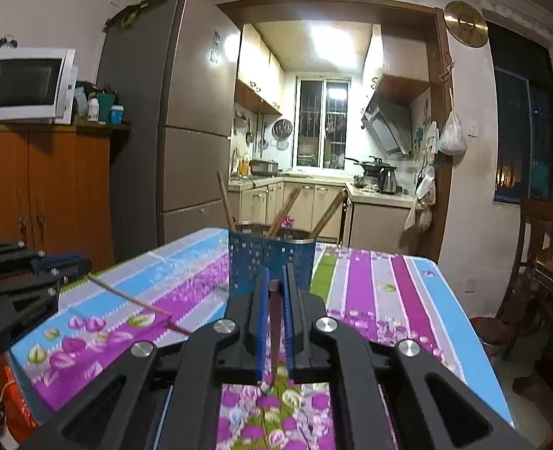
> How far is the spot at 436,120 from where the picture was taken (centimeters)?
It's 138.0 cm away.
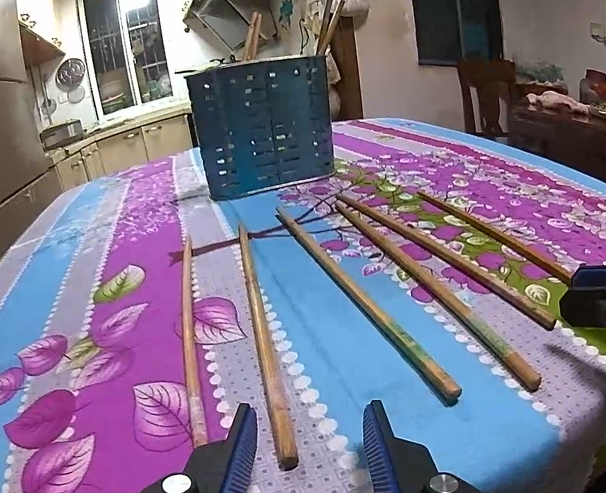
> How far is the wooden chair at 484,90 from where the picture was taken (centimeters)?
It's 181.6 cm away.
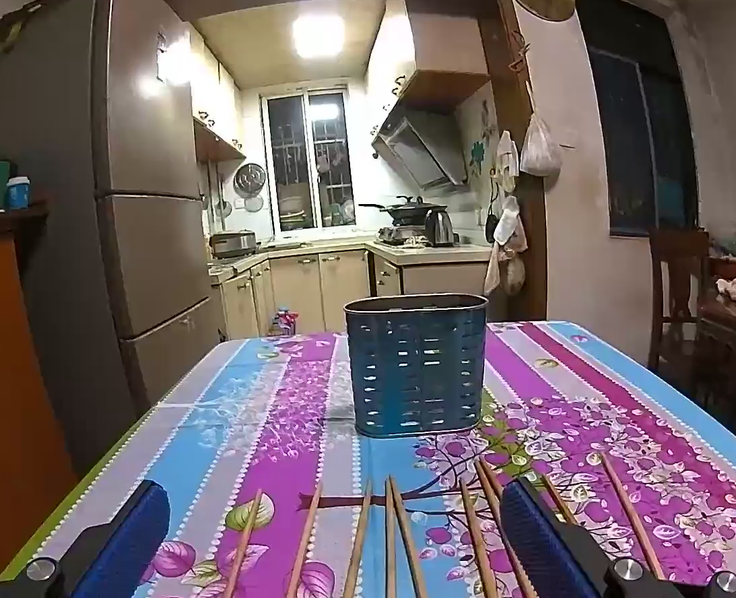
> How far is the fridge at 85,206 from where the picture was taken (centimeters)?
It's 79.5 cm away.
